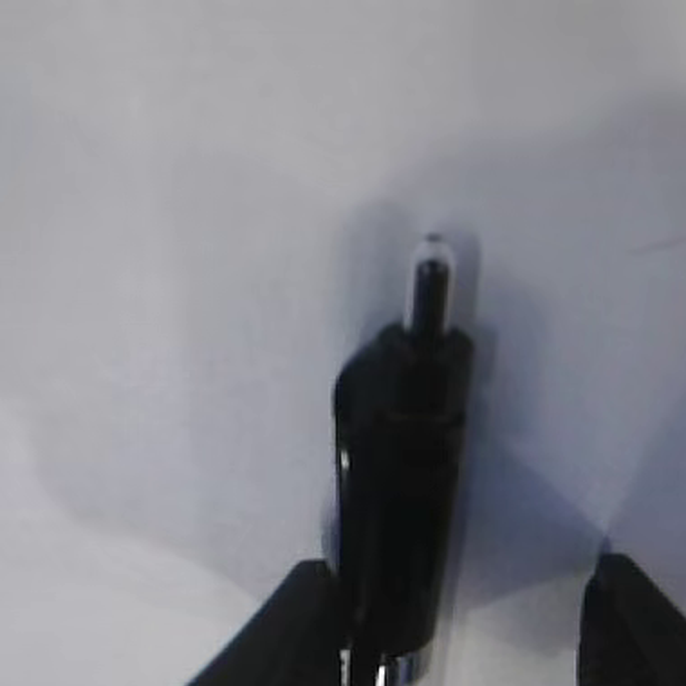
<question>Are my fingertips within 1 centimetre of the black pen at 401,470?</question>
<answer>No</answer>
